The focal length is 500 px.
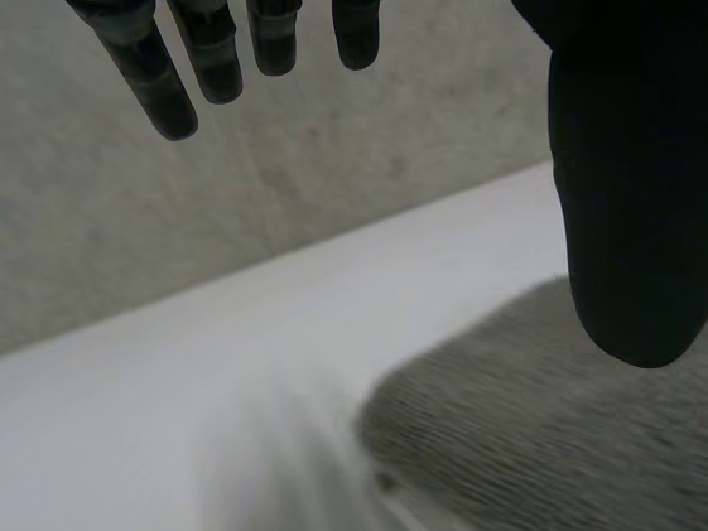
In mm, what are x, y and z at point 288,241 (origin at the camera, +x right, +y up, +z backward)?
(-92, 34, -705)

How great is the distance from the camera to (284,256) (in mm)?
694

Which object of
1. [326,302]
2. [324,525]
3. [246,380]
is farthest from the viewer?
[326,302]

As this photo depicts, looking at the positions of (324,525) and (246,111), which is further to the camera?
(246,111)

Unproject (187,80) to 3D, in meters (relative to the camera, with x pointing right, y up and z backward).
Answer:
(-0.204, 0.228, -0.610)

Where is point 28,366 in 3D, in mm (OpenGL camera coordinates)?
(-357, -111, -557)

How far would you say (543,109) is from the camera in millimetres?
809

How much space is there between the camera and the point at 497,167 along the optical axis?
2.625ft

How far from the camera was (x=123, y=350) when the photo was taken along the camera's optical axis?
0.530 metres

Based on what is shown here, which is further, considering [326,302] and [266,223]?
[266,223]

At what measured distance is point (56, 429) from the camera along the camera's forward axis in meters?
0.408

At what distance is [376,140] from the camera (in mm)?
718

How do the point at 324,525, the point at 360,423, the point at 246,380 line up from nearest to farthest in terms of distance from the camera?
the point at 324,525
the point at 360,423
the point at 246,380

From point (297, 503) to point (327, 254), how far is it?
41.7 cm

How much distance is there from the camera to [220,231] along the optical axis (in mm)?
670

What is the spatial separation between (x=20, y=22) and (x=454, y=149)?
0.571 meters

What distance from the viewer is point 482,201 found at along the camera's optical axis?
70.5 cm

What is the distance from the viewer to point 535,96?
79.6 cm

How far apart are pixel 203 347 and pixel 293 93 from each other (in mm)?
363

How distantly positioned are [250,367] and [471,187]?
1.674 feet

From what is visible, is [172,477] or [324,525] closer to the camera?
[324,525]

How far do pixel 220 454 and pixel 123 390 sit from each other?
0.553 feet

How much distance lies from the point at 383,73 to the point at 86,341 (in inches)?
20.32
